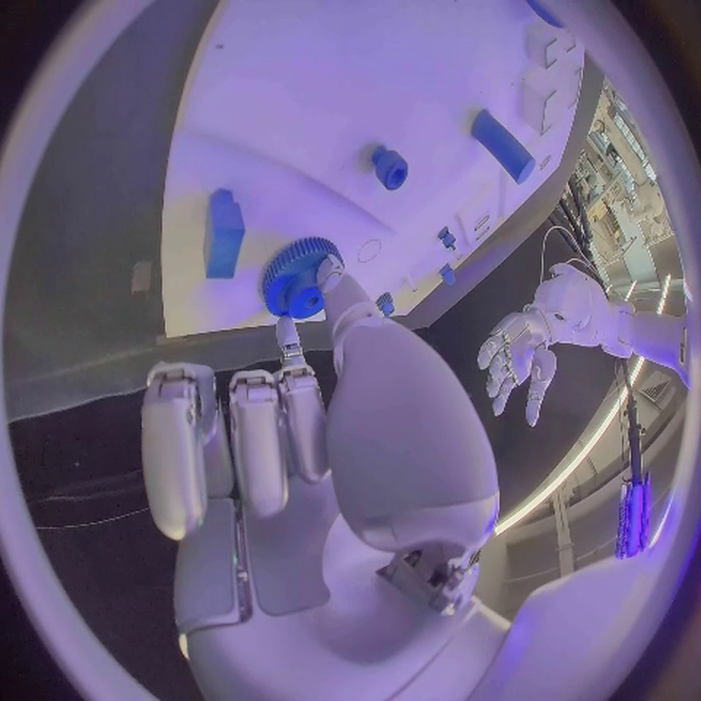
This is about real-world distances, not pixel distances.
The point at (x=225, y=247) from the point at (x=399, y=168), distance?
76 millimetres
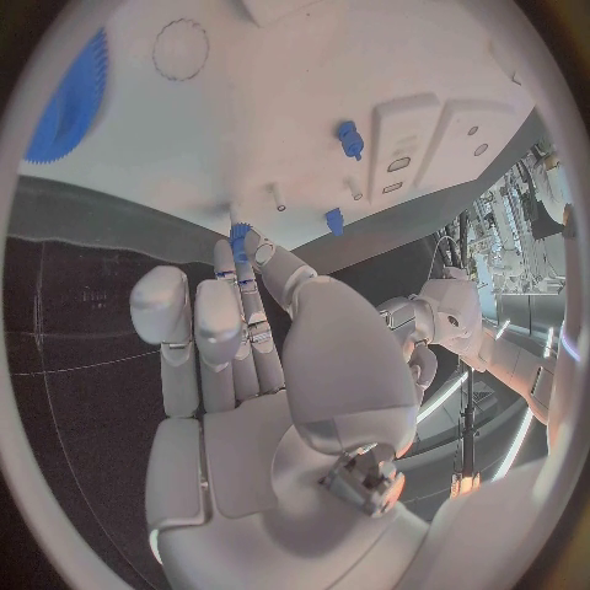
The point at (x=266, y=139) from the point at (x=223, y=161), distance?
31 millimetres
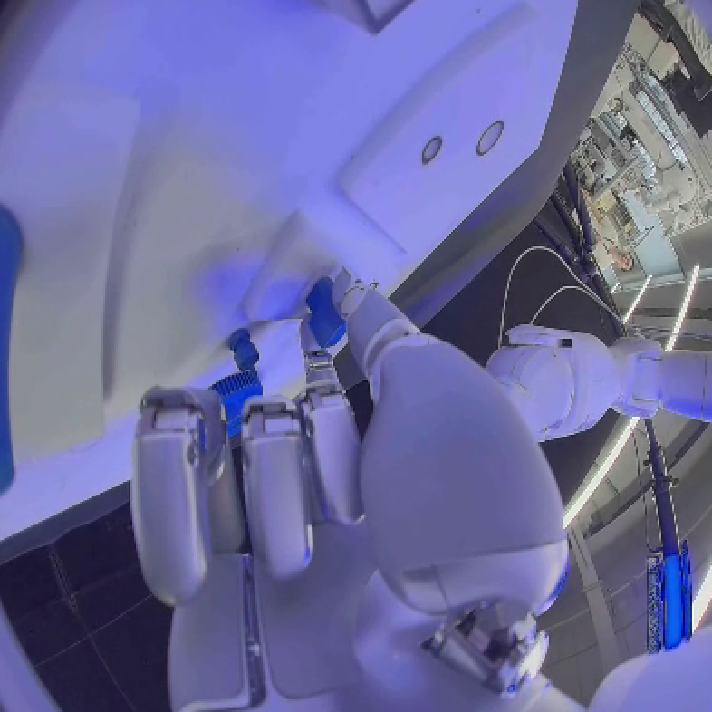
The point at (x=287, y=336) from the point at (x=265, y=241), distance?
86 millimetres
